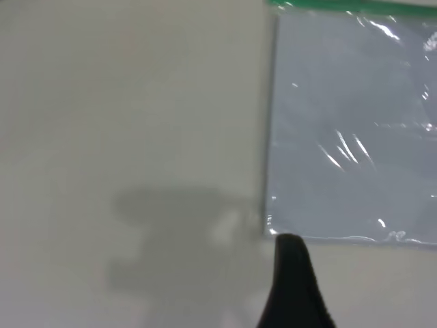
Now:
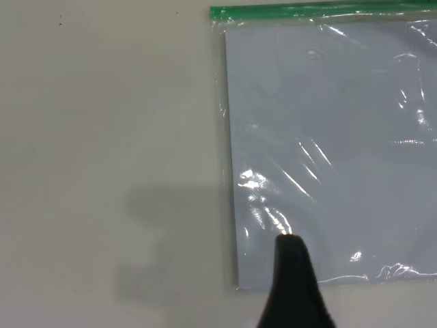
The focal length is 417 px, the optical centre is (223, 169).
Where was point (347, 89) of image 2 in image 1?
[379, 78]
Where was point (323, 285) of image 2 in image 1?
[338, 241]
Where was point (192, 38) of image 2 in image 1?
[251, 17]
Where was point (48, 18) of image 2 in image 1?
out of view
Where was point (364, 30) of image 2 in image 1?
[400, 29]
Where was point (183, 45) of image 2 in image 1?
[243, 22]
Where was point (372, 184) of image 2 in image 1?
[390, 161]
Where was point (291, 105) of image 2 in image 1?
[329, 85]
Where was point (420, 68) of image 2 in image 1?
out of view
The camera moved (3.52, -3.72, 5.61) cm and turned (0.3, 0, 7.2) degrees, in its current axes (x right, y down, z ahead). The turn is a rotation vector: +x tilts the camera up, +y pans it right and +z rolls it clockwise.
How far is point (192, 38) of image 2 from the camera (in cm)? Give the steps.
Same point in image 1: (251, 17)
Lens distortion: small
Corrected for the turn = (251, 17) rotated by (-0.3, 0, -7.2) degrees = (232, 17)
Shift in x = 232 - 192 = 40 px
Pixels from centre = 232 - 223 = 9 px
Depth = (focal length * move right - pixels from centre * move ahead) / shift = (417 * 3.52 - 9 * 5.61) / 40 = (1467.84 - 50.49) / 40 = 1417.35 / 40 = 35.4 cm
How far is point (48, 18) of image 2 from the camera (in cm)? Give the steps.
Same point in image 1: out of view, so can't triangulate
Depth by eye ~ 35.3 cm
